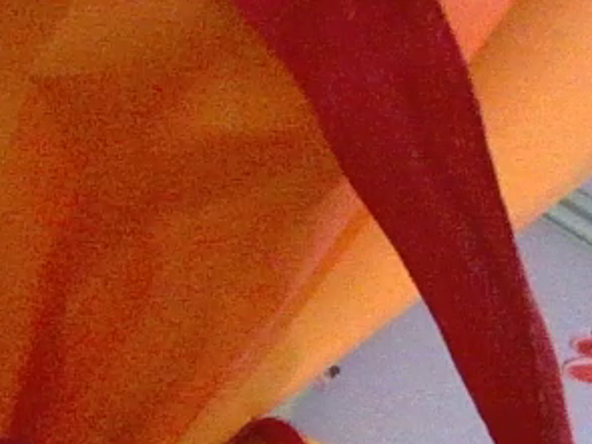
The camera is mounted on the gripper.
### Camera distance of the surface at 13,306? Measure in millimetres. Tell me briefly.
The distance from the camera to the surface at 13,306 is 88 mm.

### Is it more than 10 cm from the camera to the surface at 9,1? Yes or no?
no

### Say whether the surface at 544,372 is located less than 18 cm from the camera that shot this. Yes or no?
yes

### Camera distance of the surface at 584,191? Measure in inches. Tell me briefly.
The surface at 584,191 lies at roughly 27.4 in from the camera.

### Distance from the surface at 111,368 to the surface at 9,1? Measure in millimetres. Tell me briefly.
Measured in 3D, the distance from the surface at 9,1 to the surface at 111,368 is 42 mm.

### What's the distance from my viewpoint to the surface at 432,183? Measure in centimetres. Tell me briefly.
The surface at 432,183 is at a depth of 8.7 cm.

